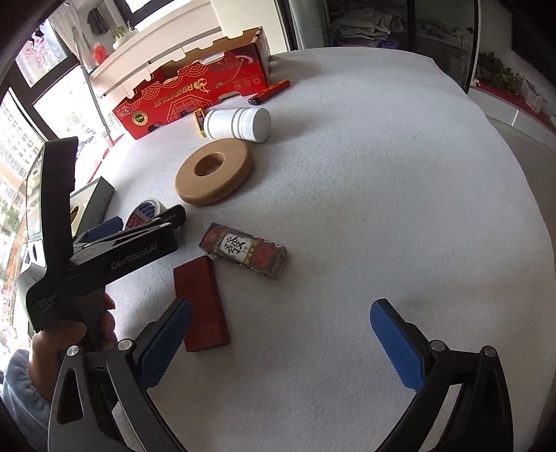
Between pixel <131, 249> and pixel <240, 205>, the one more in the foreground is pixel <131, 249>.
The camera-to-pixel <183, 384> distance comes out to 4.8 in.
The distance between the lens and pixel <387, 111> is 8.0 in.
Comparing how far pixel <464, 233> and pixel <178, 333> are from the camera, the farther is pixel <464, 233>.
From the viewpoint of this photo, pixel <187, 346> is 4.9 in away.
